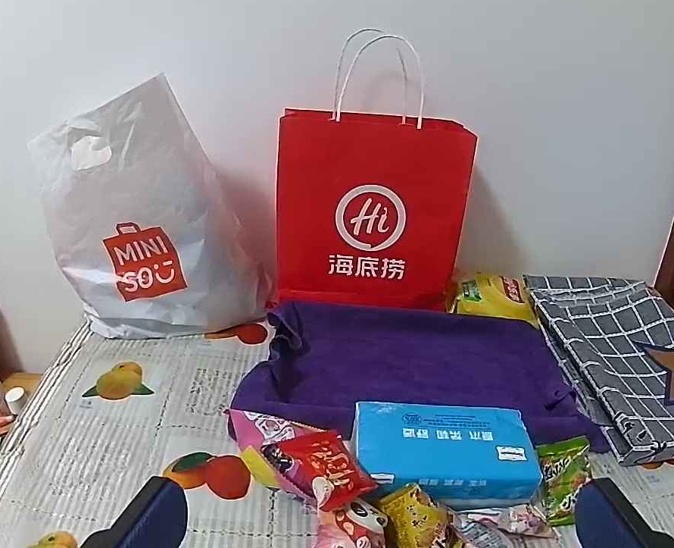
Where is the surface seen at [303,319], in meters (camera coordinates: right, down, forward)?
(-0.044, 0.059, 0.603)

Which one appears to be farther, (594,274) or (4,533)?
(594,274)

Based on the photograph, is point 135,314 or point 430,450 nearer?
point 430,450

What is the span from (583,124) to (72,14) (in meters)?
0.80

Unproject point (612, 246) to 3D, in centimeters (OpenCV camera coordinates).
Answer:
(47.8, -6.4, 71.5)

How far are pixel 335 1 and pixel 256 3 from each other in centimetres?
10.7

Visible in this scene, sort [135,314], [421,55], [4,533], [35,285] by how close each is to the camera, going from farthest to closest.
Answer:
[35,285]
[421,55]
[135,314]
[4,533]

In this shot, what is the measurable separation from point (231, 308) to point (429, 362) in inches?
10.25

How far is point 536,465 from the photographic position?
0.34m

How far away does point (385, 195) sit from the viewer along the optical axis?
551mm

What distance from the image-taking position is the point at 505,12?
566 millimetres

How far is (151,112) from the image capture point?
1.434 feet

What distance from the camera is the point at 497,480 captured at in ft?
1.07

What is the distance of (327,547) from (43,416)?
355 mm

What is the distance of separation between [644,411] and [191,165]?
586mm

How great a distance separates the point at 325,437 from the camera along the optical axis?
346 millimetres

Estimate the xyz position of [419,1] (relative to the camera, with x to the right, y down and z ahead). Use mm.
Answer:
(102, -386, 563)

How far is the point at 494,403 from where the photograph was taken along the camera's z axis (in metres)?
0.48

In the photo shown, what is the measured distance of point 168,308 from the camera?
1.818ft

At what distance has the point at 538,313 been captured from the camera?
60.0 cm

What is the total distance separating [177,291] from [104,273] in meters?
0.10

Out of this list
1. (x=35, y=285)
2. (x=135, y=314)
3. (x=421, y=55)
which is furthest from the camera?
(x=35, y=285)

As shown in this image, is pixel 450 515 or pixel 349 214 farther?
pixel 349 214
